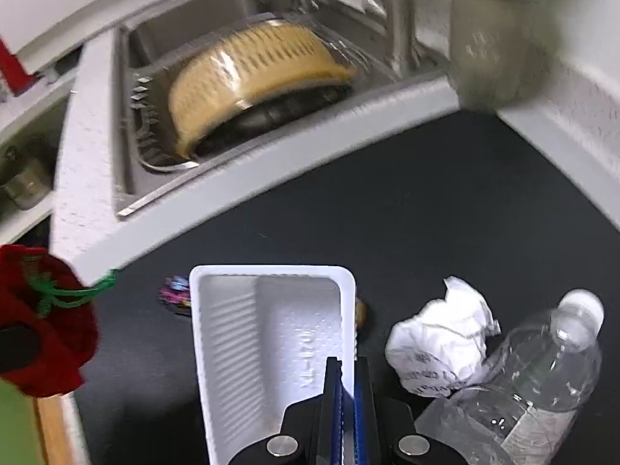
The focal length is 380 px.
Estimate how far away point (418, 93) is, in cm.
35.8
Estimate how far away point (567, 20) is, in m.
0.260
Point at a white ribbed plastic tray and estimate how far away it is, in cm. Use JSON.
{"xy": [269, 341], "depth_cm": 14.9}
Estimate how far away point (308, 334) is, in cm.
14.8
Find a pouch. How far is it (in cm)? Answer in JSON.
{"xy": [67, 335], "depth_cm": 12.2}
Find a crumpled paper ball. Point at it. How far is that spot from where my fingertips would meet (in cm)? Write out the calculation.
Where the fingertips would meet: pixel (349, 382), depth ≈ 12.9 cm
Crumpled paper ball: pixel (438, 334), depth ≈ 18.7 cm
Forward = object depth - fingertip depth = 18.7 - 12.9 = 5.8 cm
Right of the fingertips ≈ 4.6 cm
Down from the fingertips ≈ -0.8 cm
Distance = sqrt(forward^2 + right^2 + down^2) = sqrt(5.8^2 + 4.6^2 + (-0.8)^2) = 7.4 cm
